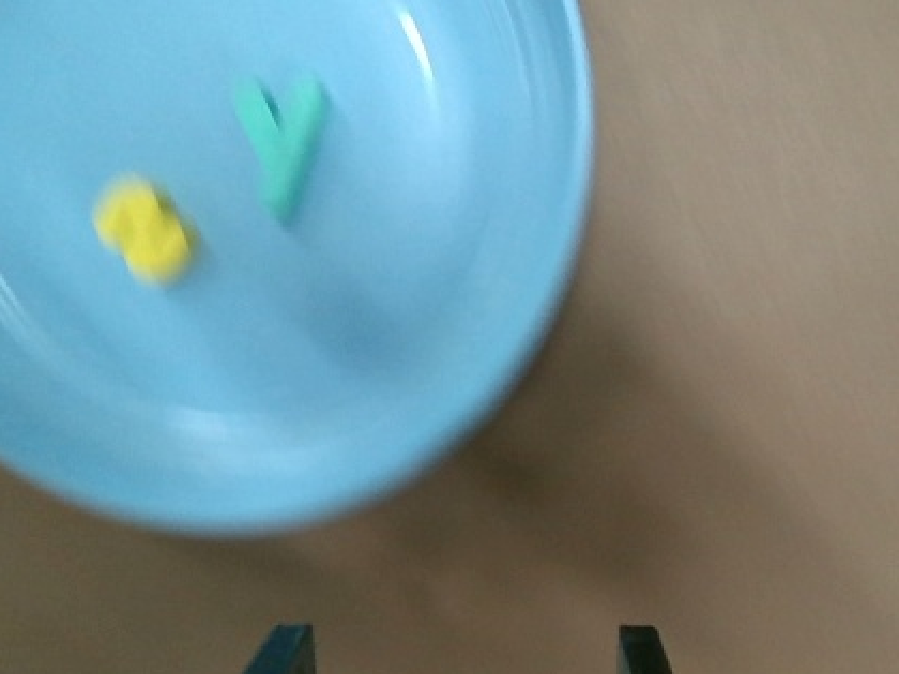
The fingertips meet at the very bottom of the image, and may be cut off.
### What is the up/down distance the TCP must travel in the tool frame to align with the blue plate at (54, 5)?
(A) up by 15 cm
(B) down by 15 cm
A

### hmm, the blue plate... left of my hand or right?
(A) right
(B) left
B

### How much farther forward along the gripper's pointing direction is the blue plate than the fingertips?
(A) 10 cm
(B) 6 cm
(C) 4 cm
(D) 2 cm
B

